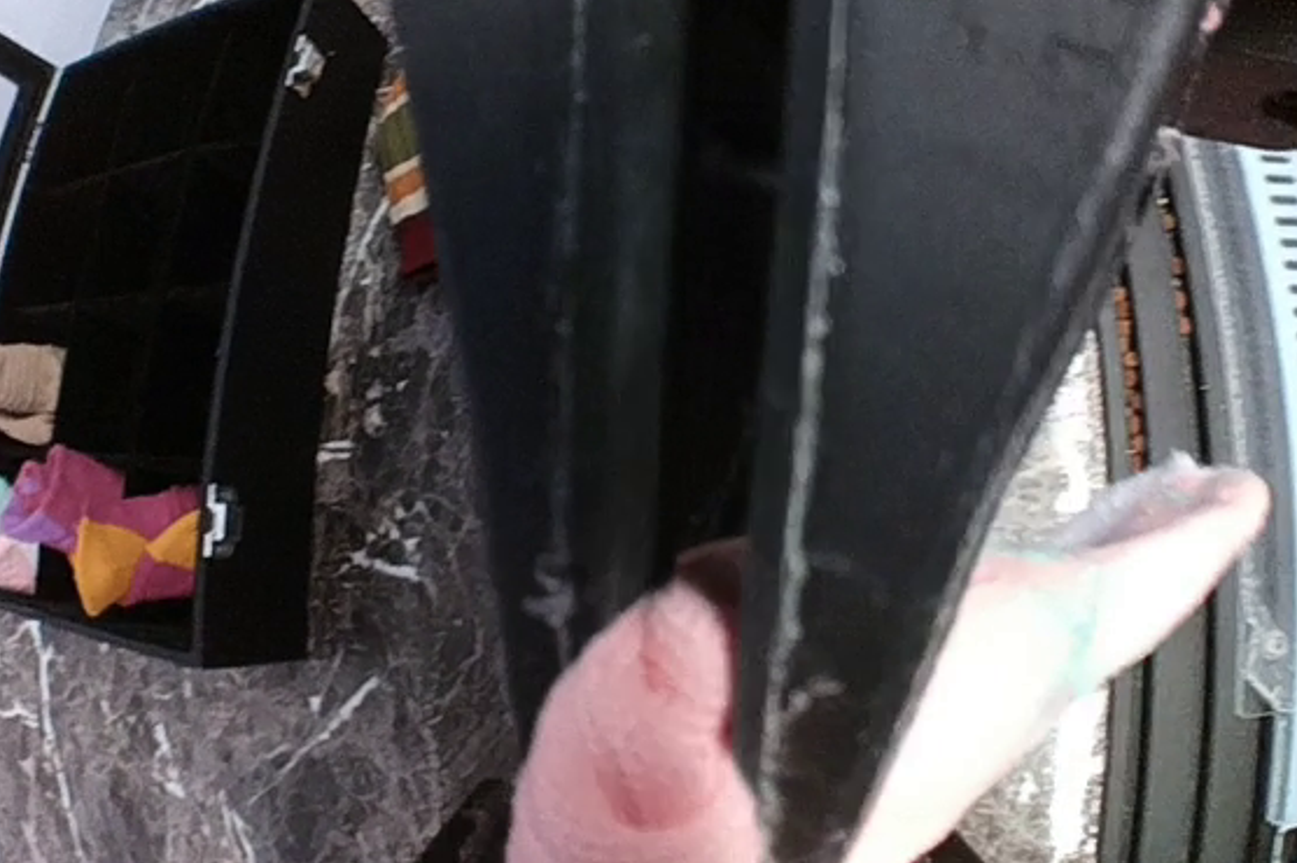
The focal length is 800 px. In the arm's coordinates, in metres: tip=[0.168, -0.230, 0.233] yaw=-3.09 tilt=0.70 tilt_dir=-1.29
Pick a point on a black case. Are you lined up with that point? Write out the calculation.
Black case: pixel (164, 243)
Spot straight below the gripper: (796, 662)
Offset right in the picture ≈ -0.311 m
Offset up in the picture ≈ 0.196 m
Picture right, in the arm's axes = (cos(yaw), sin(yaw)) = (cos(-3.09), sin(-3.09)) = (-0.999, -0.052)
Picture up, in the arm's axes = (-sin(yaw), cos(yaw)) = (0.052, -0.999)
Move = offset right × picture right + offset up × picture up = -0.311 × (-0.999, -0.052) + 0.196 × (0.052, -0.999) = (0.321, -0.180) m
New position = tip + move = (0.168, -0.230) + (0.321, -0.180) = (0.489, -0.410) m
Distance to move = √(0.321² + (-0.180)²) = 0.368 m
Lined up (within 0.02 m)? 0.368 ≥ 0.02, so no
